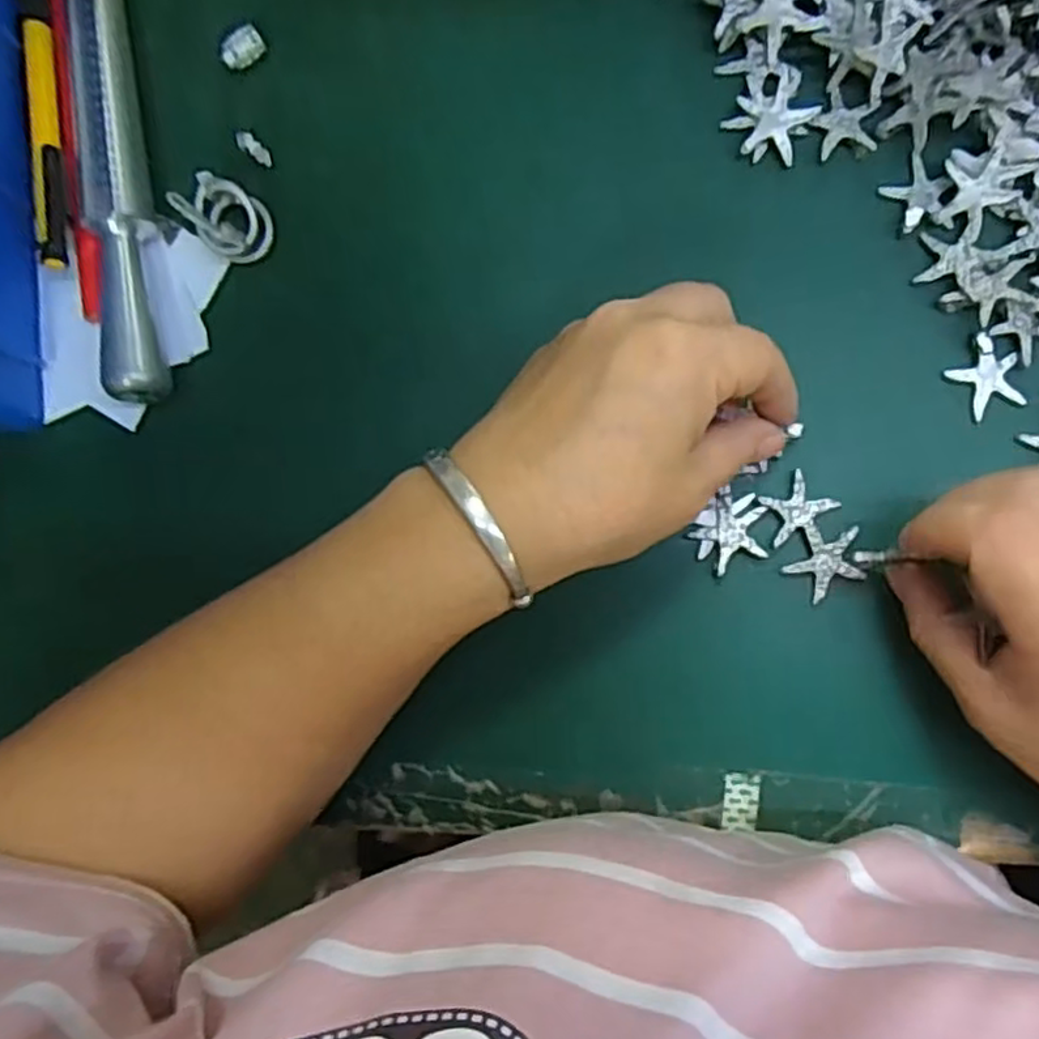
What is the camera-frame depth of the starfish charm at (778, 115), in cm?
29.3
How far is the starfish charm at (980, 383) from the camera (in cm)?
29.4
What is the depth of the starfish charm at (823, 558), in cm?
29.8
